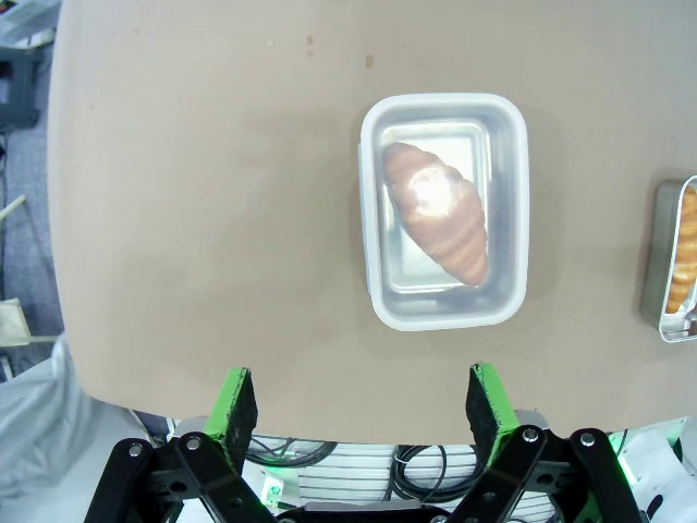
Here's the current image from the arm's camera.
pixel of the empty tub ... not in this picture
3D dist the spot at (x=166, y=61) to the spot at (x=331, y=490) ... 26.9 in
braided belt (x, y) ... not in frame
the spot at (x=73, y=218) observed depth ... 14.8 in
